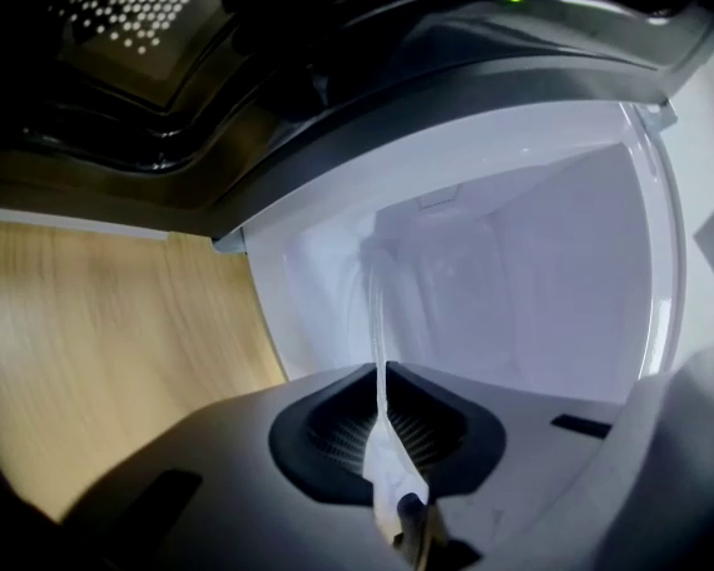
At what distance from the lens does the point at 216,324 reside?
0.10 meters

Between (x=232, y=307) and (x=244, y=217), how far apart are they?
5.9 cm

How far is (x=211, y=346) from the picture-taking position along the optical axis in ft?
0.30

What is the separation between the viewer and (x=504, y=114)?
3.9 cm

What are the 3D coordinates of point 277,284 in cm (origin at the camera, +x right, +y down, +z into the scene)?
(-4.2, 0.0, 9.7)

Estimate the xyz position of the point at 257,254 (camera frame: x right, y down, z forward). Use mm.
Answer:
(-54, -16, 97)

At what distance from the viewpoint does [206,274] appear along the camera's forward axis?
95mm

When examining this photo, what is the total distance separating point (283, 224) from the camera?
89mm

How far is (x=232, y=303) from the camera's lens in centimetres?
10.7

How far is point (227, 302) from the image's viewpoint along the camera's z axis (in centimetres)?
10.5

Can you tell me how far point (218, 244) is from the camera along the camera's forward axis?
0.09 m
